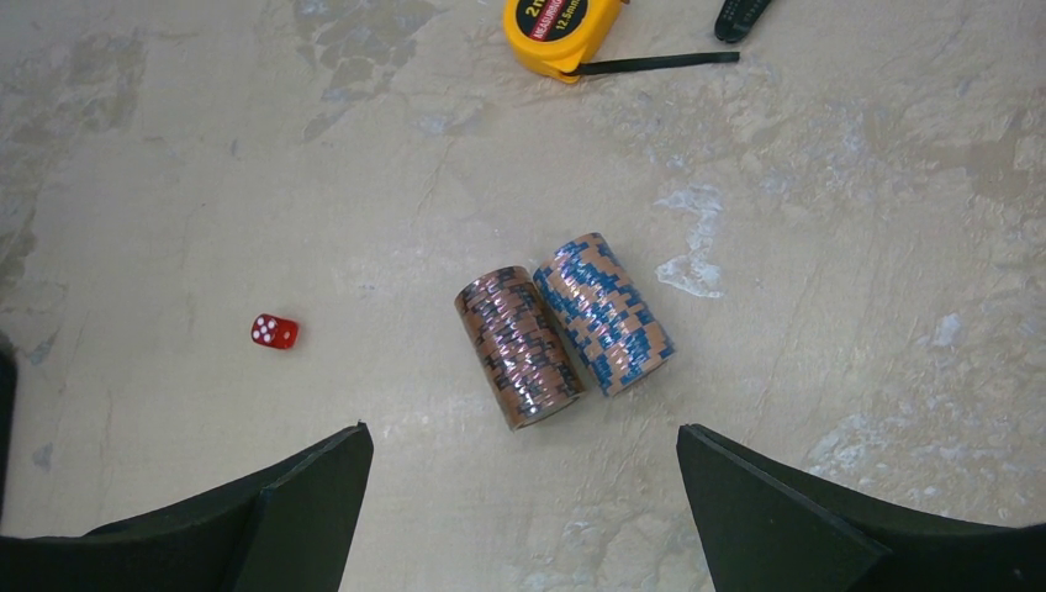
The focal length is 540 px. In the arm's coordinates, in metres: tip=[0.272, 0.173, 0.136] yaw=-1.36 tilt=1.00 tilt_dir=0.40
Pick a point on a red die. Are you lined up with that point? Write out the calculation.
Red die: at (274, 332)
Going straight down, the gripper lands at: (595, 432)
Gap right in the image ~ -0.174 m
Gap up in the image ~ 0.056 m
Image right, in the arm's axes = (cos(yaw), sin(yaw)) = (cos(-1.36), sin(-1.36)) = (0.209, -0.978)
Image up, in the arm's axes = (-sin(yaw), cos(yaw)) = (0.978, 0.209)
Move = gap right * image right + gap up * image up = -0.174 * (0.209, -0.978) + 0.056 * (0.978, 0.209) = (0.018, 0.182) m
Target = tip + move = (0.272, 0.173) + (0.018, 0.182) = (0.290, 0.355) m
Length of the move = sqrt(0.018**2 + 0.182**2) = 0.183 m
Lined up (within 0.02 m)? 0.183 >= 0.02, so no
